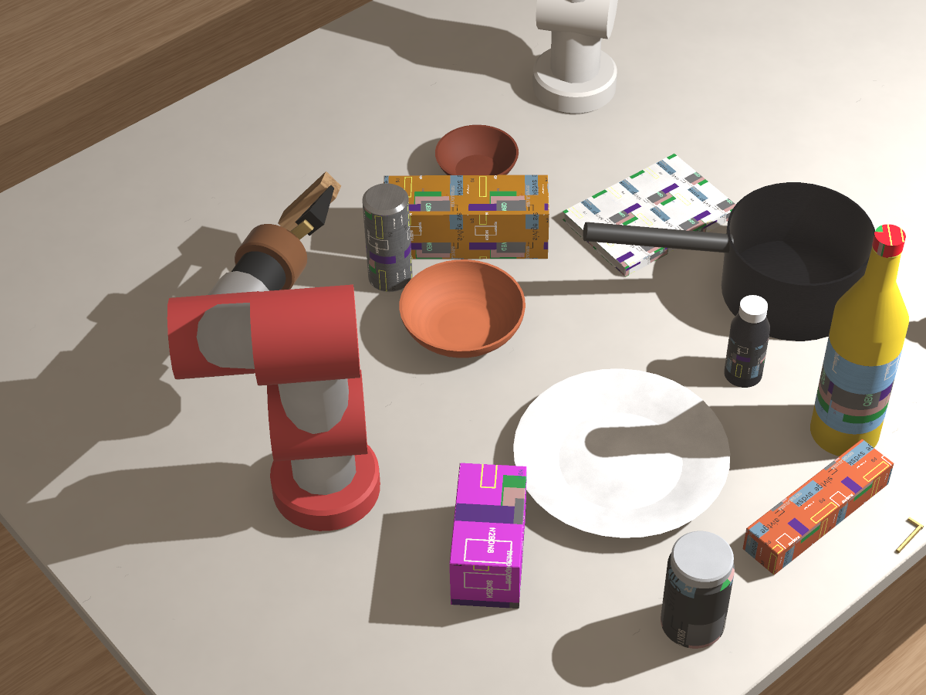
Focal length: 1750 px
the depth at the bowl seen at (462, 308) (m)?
2.06 m
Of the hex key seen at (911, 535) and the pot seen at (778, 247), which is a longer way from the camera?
the pot
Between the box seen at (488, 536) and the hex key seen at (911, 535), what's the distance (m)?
0.45 m
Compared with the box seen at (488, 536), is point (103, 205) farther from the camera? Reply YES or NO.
YES
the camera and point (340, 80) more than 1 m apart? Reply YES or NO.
YES
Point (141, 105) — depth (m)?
3.42 m
